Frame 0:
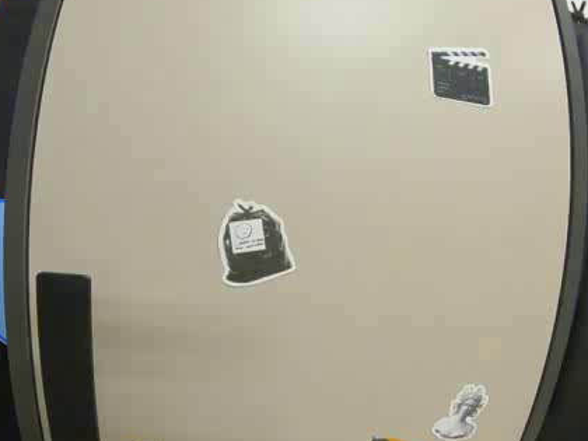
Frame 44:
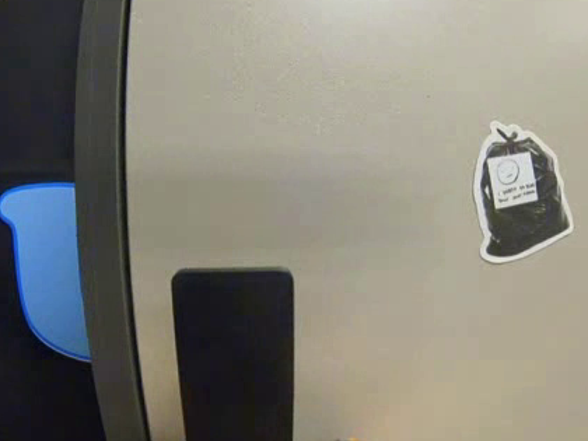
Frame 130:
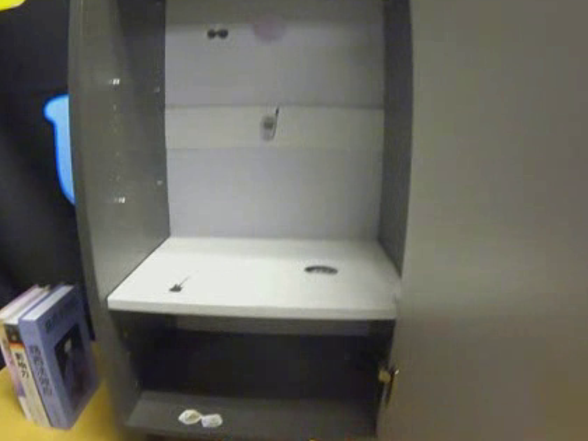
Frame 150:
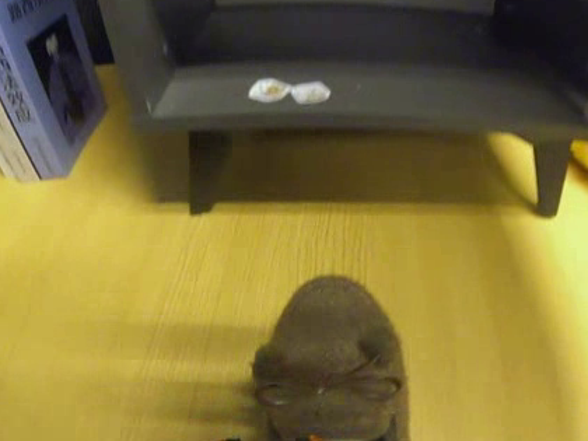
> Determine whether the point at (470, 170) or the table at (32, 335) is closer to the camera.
table at (32, 335)
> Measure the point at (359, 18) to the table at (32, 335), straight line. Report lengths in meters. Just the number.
0.468
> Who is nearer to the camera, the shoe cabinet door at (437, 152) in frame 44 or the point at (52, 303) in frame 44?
shoe cabinet door at (437, 152) in frame 44
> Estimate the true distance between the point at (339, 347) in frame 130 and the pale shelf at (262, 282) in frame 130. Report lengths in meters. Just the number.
0.253
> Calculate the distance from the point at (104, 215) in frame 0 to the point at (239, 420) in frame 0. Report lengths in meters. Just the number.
0.165
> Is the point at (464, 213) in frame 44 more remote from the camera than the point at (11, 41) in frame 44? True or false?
False.
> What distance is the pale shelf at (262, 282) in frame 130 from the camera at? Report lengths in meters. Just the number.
0.532
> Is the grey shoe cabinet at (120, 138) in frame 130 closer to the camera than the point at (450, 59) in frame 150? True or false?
False.
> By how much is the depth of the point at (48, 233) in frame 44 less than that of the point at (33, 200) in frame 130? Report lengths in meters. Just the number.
0.297
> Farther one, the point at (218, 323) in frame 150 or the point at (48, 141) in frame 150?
point at (48, 141) in frame 150
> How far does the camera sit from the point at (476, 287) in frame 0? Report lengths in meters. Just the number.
0.280
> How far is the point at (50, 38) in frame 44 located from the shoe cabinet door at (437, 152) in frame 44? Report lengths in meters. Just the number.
0.652
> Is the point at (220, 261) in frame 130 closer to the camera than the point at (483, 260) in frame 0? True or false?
False.
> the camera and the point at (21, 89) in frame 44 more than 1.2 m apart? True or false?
False.
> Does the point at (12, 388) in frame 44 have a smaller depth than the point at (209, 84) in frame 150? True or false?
False.
